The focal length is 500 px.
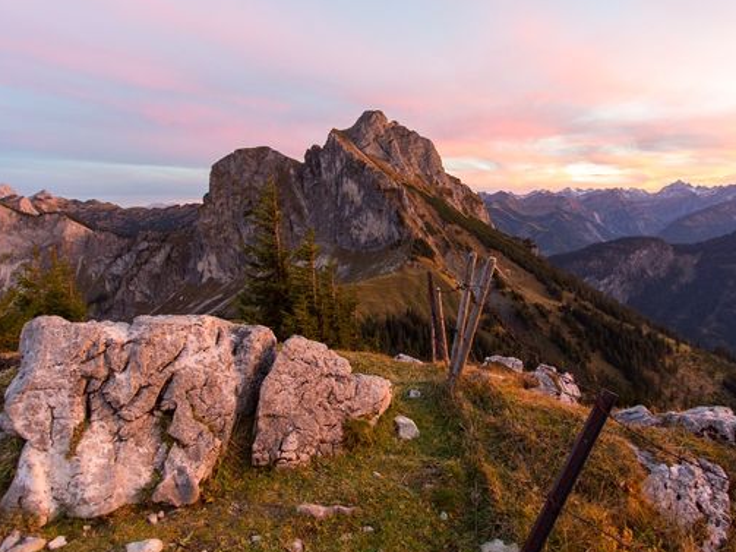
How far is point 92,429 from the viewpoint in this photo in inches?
505

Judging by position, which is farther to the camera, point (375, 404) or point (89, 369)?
point (375, 404)

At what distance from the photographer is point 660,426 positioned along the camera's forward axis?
705 inches

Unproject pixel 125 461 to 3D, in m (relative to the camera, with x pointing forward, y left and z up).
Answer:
(12.69, 6.09, -4.70)

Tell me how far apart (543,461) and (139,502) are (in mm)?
11104

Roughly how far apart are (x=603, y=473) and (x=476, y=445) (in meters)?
3.74

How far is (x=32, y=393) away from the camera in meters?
12.7

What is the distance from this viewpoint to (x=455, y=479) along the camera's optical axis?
13869mm

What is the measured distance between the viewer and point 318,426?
597 inches

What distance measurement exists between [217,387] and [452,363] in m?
9.84

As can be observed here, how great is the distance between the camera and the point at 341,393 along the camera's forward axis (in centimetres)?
1611

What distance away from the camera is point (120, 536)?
11.2 m

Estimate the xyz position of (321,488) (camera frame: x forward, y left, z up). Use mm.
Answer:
(13333, 1242, -5732)

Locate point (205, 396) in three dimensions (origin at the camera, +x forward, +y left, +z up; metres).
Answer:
(14.04, 4.52, -3.38)

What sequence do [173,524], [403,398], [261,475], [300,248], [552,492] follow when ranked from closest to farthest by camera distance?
[552,492]
[173,524]
[261,475]
[403,398]
[300,248]

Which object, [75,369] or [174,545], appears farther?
[75,369]

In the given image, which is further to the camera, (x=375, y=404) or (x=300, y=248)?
(x=300, y=248)

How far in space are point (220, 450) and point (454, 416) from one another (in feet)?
27.8

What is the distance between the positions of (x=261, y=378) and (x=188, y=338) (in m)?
2.61

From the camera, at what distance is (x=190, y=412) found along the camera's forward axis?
13708mm

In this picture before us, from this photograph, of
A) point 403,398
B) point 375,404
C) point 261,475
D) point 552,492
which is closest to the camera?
point 552,492

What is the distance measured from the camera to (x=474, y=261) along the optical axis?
823 inches

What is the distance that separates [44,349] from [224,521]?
6.56 m
